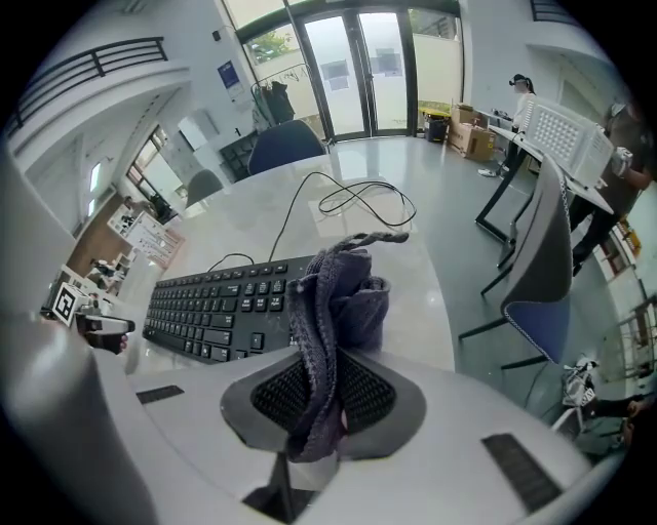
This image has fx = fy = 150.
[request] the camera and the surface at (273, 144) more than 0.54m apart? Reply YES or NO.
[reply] YES
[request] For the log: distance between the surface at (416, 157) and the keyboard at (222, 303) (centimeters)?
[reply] approx 273.0cm
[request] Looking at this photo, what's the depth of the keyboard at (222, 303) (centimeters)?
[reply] It's 17.1cm away.
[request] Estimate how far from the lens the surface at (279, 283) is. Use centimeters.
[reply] That's 16.5cm.
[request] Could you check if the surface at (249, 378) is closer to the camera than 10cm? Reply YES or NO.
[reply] YES
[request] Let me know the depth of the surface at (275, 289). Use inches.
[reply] Approximately 6.4in.
